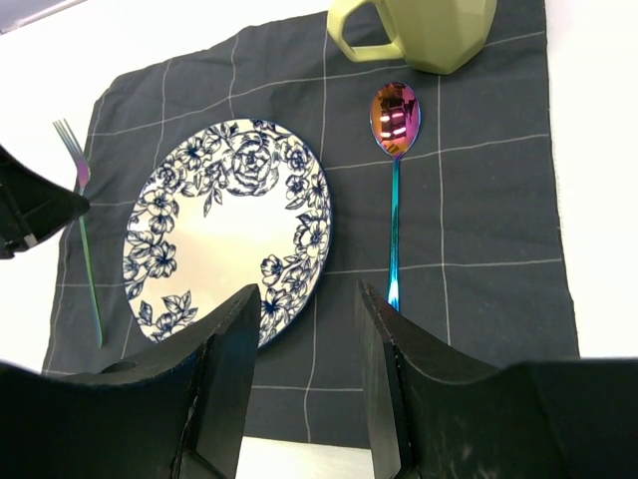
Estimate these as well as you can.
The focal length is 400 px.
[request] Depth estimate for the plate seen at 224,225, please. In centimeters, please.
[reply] The camera is 35.2 cm from the plate seen at 224,225.
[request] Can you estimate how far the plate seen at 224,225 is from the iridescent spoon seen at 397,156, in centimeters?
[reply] roughly 16.1 cm
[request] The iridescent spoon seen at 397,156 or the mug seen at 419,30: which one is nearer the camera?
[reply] The mug is nearer the lens.
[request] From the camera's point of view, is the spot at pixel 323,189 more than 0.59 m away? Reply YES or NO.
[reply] NO
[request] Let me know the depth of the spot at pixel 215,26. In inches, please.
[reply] Roughly 17.1 in from the viewpoint.
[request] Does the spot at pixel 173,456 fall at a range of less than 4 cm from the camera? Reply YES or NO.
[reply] NO
